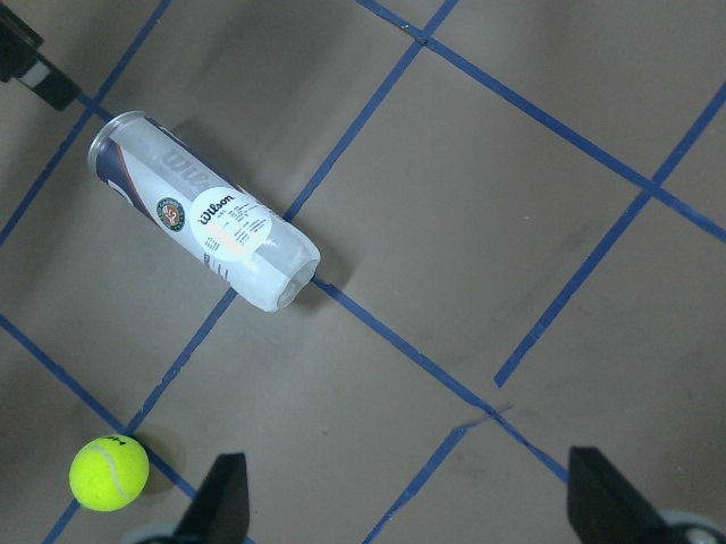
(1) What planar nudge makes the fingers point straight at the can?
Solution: 13.4 cm left, then 7.2 cm up.
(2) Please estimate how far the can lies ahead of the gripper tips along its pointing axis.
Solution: 27.6 cm.
